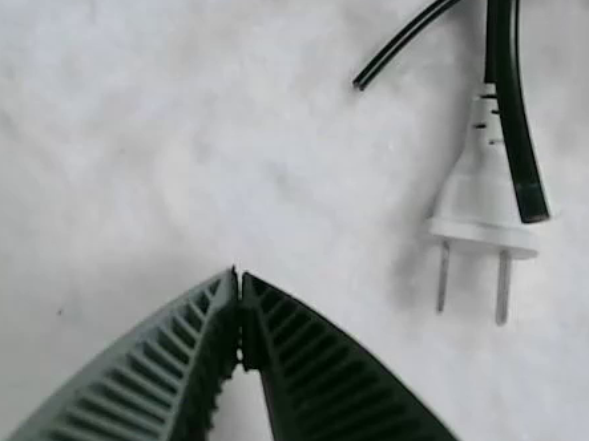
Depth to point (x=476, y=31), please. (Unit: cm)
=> 12.9
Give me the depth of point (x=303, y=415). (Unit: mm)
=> 95
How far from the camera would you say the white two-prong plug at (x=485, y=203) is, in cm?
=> 12.5
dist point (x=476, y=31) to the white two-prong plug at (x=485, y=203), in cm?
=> 3.7
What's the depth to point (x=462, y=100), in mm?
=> 129
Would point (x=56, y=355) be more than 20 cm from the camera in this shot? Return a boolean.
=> False
